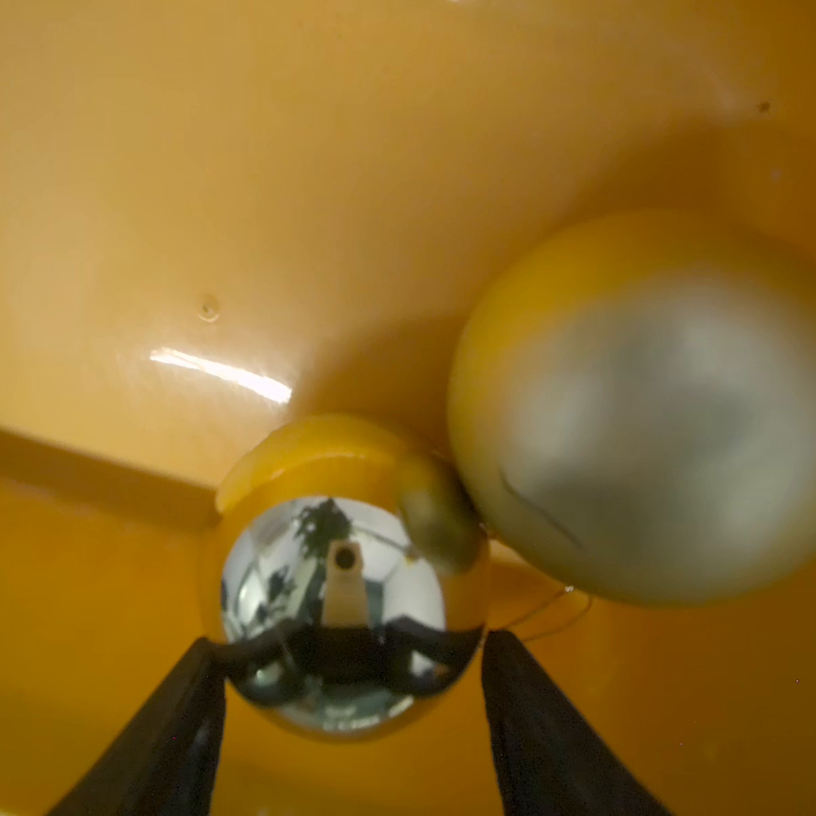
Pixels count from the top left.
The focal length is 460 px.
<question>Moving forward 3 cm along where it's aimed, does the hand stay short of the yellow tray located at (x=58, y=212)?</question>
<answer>yes</answer>
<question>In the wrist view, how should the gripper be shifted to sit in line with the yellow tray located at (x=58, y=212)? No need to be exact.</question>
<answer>7 cm to the left, 8 cm up</answer>
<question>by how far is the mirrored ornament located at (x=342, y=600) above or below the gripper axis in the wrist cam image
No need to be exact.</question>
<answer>3 cm up</answer>
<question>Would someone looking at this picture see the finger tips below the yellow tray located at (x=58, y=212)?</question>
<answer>yes</answer>
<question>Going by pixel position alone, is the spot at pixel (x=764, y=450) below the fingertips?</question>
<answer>no</answer>
